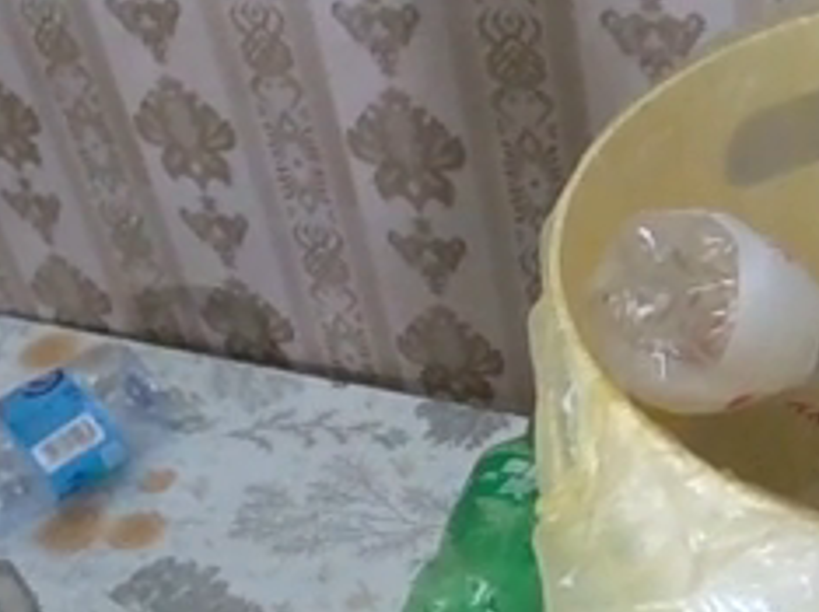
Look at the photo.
Is it left or right that the blue label seen at (71, 438) needs to move in order to be horizontally centred in the image?
right
Relative to the blue label seen at (71, 438), where is the green bottle seen at (477, 596) along the camera's left/right, up/down and forward/back axes? (in millimeters)
right: 225 millimetres / down: 61 millimetres / back: 148 millimetres
Suppose the fingers open to 70 millimetres. Is the blue label seen at (71, 438) too wide to slip between them? Yes or no?
no
